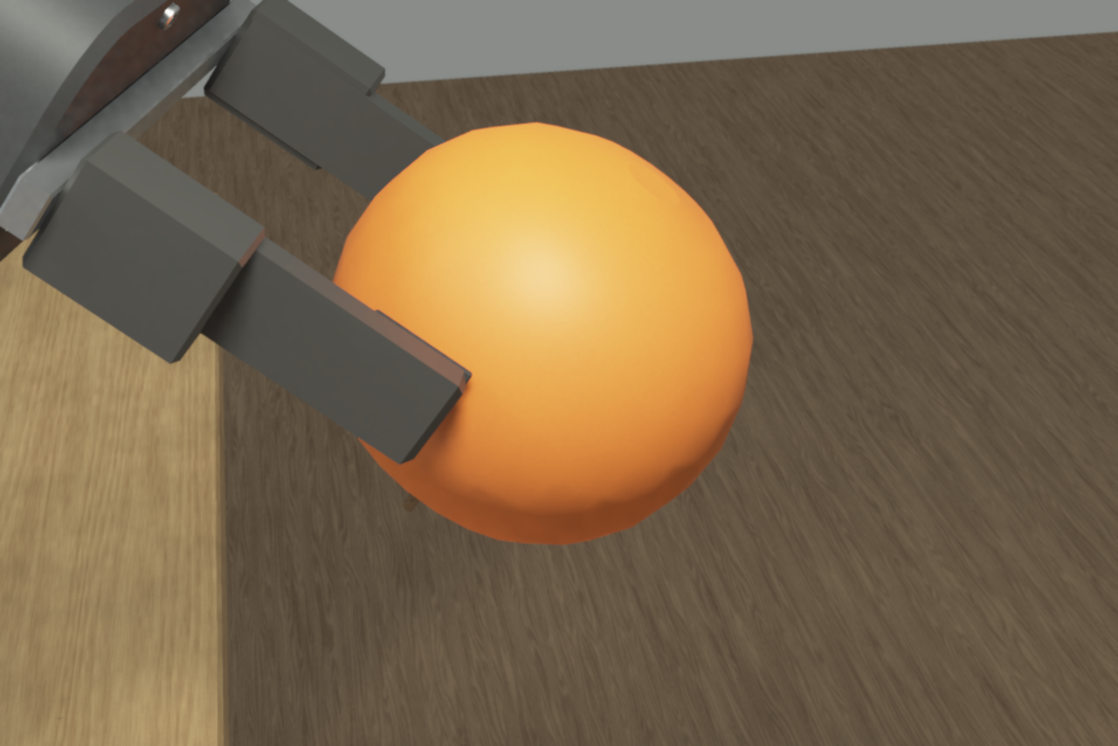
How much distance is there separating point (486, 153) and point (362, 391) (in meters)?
0.053

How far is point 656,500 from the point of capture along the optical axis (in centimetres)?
34.3

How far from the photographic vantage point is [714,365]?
33.2 centimetres

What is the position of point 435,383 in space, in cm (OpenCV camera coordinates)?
(-2.1, 0.2, 31.0)

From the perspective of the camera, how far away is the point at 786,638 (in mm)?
2359

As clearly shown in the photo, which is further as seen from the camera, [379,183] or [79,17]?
[379,183]

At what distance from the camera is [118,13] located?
0.293m

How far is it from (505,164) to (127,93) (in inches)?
2.70

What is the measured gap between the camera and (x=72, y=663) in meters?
0.754

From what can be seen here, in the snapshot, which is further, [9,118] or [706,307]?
[706,307]

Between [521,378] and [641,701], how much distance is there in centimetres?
197.2

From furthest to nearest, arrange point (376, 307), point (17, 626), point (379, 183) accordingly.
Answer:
point (17, 626) → point (379, 183) → point (376, 307)

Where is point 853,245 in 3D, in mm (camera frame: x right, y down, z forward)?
(557, -240, 3504)

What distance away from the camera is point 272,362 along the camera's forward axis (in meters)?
0.312

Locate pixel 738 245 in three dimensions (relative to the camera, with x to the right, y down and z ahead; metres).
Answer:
(0.341, -0.243, 3.519)

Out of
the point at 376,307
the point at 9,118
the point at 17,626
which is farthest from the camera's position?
the point at 17,626

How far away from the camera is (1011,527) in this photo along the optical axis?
8.491 feet

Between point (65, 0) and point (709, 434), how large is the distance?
0.135 metres

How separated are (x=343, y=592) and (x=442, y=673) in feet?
0.766

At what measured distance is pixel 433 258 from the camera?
0.323 m

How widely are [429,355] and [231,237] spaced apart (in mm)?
39

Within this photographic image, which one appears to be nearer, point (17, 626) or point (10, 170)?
point (10, 170)

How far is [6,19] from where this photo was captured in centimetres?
28.4
